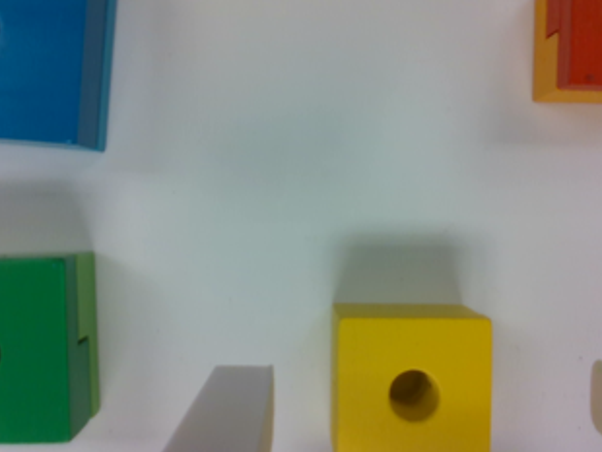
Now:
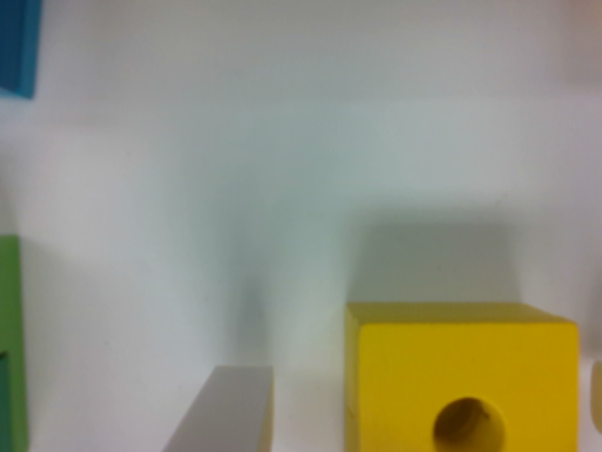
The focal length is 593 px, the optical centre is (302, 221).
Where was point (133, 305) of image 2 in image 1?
[176, 303]
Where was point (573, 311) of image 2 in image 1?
[500, 311]
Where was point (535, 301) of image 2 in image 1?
[472, 304]
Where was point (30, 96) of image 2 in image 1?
[103, 150]
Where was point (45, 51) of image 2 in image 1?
[115, 118]
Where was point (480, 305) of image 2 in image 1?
[430, 306]
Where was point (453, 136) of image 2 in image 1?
[412, 182]
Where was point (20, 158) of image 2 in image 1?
[96, 195]
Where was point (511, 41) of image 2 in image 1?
[456, 113]
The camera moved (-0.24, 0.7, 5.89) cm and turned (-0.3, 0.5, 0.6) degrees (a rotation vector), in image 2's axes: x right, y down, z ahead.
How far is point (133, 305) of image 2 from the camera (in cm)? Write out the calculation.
Match in image 1: (176, 303)
Lens distortion: small
Without the rotation = (176, 303) rotated by (0.3, -0.5, -0.6) degrees = (172, 301)
Disparity in x = 172 − 133 = 39 px
Pixels from centre = 172 − 302 = -130 px
Depth = (focal length × move right − pixels from centre × move ahead) / disparity = (593 × (-0.24) − (-130) × 5.89) / 39 = (-142.32 − (-765.7)) / 39 = 623.38 / 39 = 16.0 cm
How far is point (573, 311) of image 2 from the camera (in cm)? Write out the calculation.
Match in image 1: (500, 311)
Lens distortion: small
Without the rotation = (500, 311) rotated by (0.3, -0.5, -0.6) degrees = (495, 306)
Disparity in x = 495 − 573 = -78 px
Pixels from centre = 495 − 302 = 193 px
Depth = (focal length × move right − pixels from centre × move ahead) / disparity = (593 × (-0.24) − 193 × 5.89) / (-78) = (-142.32 − 1136.77) / (-78) = -1279.09 / (-78) = 16.4 cm
